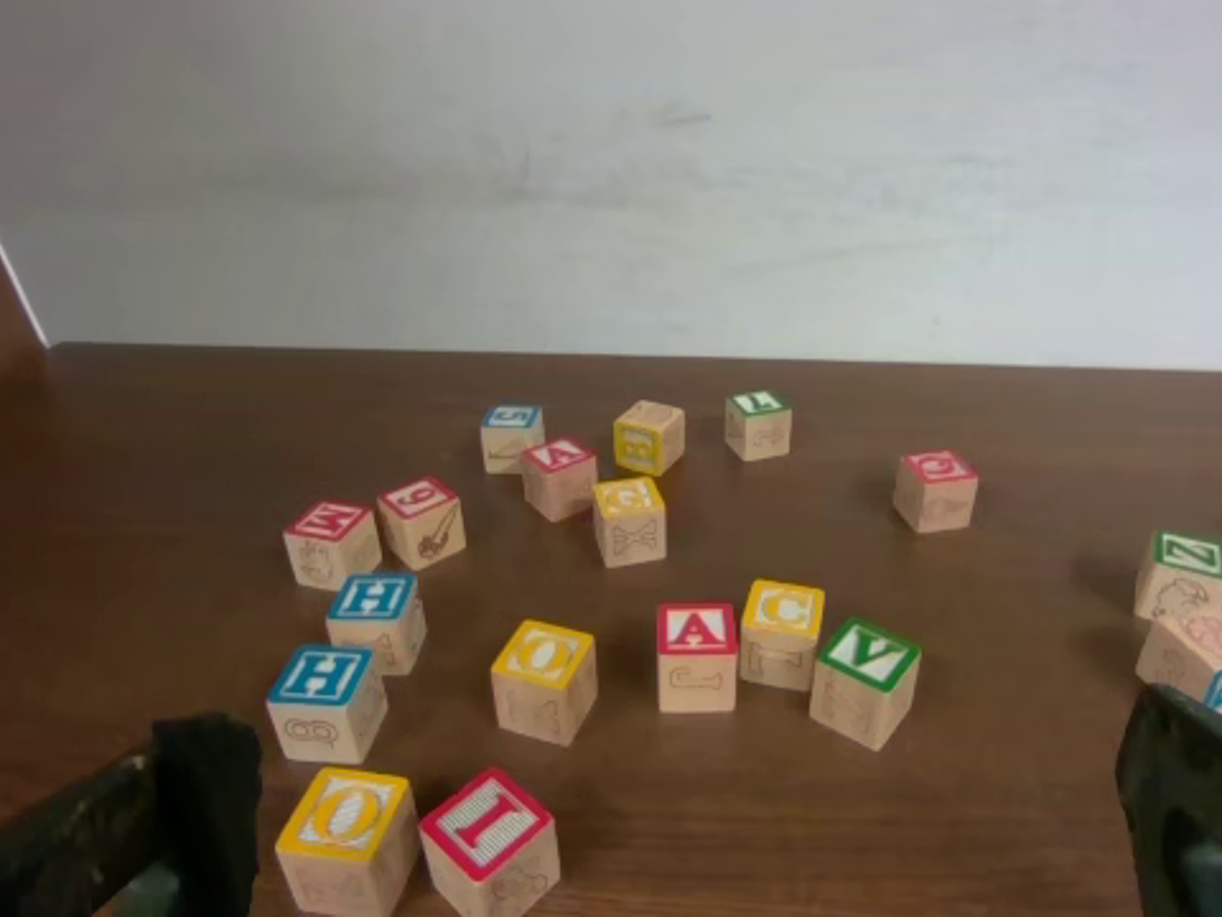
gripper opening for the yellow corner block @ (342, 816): 0.031m
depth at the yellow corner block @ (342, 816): 0.250m
